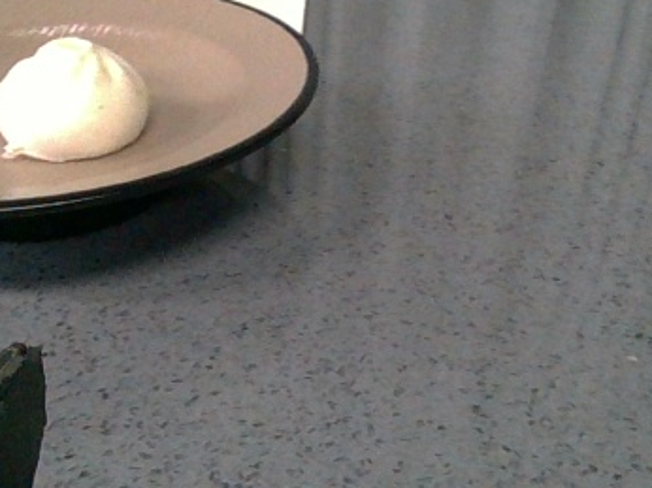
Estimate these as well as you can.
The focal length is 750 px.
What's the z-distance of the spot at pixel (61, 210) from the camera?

Close to 8.5 inches.

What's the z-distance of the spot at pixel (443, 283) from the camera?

Close to 10.4 inches.

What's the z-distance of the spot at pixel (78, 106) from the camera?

Close to 10.4 inches.

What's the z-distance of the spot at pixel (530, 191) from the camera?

Close to 12.8 inches.

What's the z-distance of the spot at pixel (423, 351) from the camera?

Close to 9.2 inches.

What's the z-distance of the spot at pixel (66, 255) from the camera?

Close to 10.5 inches.

